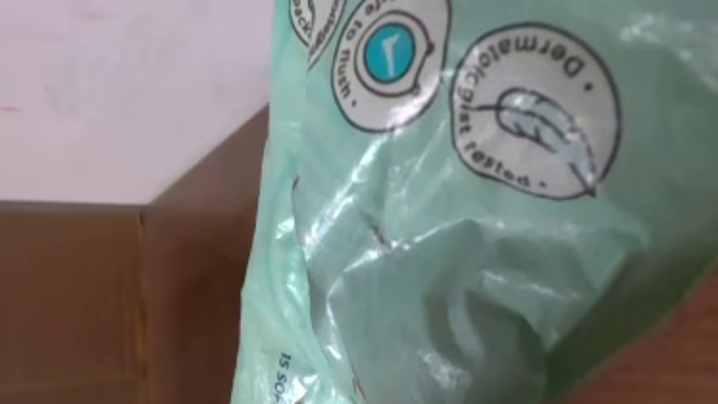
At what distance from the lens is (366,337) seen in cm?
6.4

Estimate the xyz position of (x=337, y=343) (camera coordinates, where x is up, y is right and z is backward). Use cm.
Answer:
(-1.6, -0.2, -6.9)

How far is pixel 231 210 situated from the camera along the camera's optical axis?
0.539m

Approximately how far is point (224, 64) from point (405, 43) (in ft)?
1.207

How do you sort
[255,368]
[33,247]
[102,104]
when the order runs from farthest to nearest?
[33,247] > [102,104] > [255,368]

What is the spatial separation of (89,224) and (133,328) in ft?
0.483

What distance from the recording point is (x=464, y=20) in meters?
0.061

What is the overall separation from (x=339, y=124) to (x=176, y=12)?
307 mm

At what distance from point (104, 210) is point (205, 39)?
1.773 ft

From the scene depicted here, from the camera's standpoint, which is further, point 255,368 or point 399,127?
point 255,368

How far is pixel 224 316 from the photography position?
549 mm

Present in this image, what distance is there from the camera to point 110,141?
22.51 inches

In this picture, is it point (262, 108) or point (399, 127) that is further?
point (262, 108)

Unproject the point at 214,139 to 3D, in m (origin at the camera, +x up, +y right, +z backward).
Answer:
(0.055, -0.126, -0.568)

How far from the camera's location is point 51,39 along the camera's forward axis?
374 millimetres

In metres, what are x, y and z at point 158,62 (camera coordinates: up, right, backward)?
(0.088, -0.126, -0.410)

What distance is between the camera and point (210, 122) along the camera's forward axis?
523mm

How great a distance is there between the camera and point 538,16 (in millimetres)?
56

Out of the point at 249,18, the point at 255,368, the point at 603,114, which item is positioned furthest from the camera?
the point at 249,18

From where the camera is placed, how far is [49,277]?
2.631 ft

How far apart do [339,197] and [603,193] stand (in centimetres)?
2.9

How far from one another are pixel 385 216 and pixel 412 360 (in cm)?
1.5

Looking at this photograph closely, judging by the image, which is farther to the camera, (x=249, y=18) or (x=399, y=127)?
(x=249, y=18)
